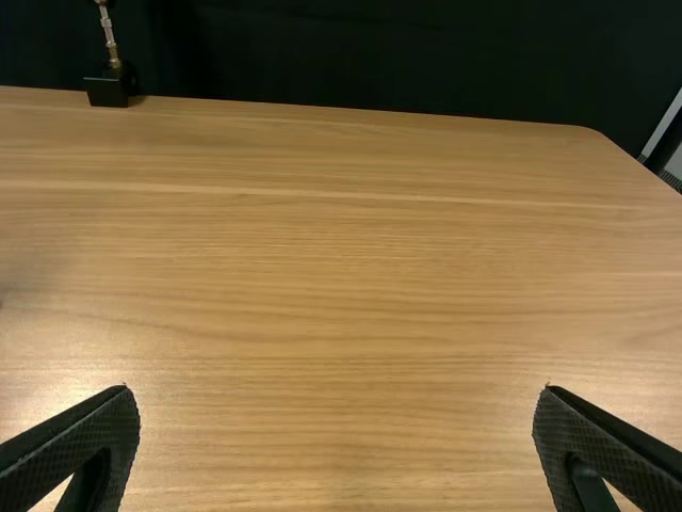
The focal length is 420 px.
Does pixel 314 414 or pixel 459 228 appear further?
pixel 459 228

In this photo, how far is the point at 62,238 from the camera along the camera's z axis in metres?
0.327

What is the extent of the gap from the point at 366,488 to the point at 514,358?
0.136m

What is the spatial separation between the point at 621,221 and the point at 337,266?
0.316 metres

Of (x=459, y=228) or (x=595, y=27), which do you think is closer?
(x=459, y=228)

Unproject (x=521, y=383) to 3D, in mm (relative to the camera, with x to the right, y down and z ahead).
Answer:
(120, 81, 264)

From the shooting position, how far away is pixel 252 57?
64.7cm

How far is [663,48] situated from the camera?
0.639 m

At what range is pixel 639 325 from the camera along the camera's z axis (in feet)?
1.030

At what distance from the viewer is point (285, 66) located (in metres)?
0.655

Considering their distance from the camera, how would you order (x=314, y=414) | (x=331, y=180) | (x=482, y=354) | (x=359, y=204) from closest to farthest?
(x=314, y=414) < (x=482, y=354) < (x=359, y=204) < (x=331, y=180)

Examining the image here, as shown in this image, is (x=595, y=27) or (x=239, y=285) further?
(x=595, y=27)

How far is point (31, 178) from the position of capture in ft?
1.264

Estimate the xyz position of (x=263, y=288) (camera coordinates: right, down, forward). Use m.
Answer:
(-0.052, 0.023, 0.306)

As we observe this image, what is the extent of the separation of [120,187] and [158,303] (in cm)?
16.3

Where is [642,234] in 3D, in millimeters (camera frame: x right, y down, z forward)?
(311, -24, 413)

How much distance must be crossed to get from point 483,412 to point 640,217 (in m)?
0.335

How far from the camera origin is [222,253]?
0.331 meters

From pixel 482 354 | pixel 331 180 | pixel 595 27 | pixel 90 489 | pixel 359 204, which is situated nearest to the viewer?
pixel 90 489

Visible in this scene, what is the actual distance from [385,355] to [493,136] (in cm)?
41.7

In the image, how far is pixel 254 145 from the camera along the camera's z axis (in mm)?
477

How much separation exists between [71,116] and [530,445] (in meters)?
0.569

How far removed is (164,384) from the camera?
24.0cm
